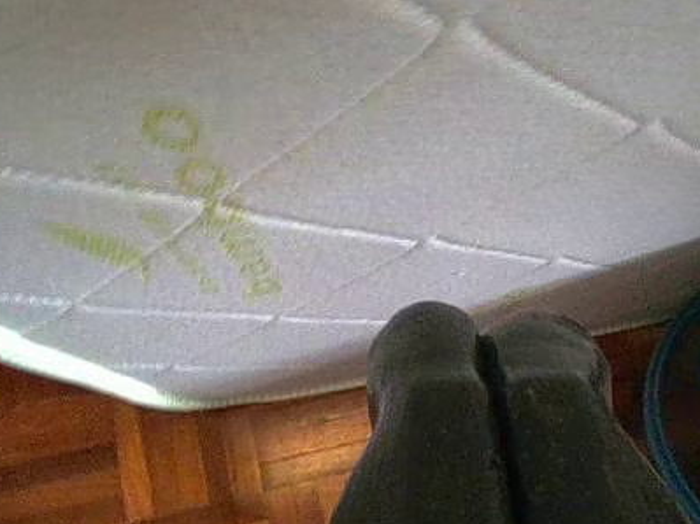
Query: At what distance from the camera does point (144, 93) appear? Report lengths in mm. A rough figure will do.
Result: Somewhere near 152 millimeters.
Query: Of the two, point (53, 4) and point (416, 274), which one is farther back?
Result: Point (416, 274).
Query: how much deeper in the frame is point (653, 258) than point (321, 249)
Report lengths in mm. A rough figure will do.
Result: The gap is 145 millimeters.
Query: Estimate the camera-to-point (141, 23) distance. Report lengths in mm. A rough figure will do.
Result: It's about 132 millimeters away.
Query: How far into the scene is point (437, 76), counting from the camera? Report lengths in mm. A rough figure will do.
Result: Depth: 166 millimeters.
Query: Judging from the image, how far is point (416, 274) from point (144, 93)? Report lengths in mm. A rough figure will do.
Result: Estimated: 191 millimeters.
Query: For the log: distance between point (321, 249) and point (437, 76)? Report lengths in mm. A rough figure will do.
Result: Somewhere around 110 millimeters.
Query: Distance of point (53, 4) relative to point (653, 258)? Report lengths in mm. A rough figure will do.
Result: approx 369 millimeters
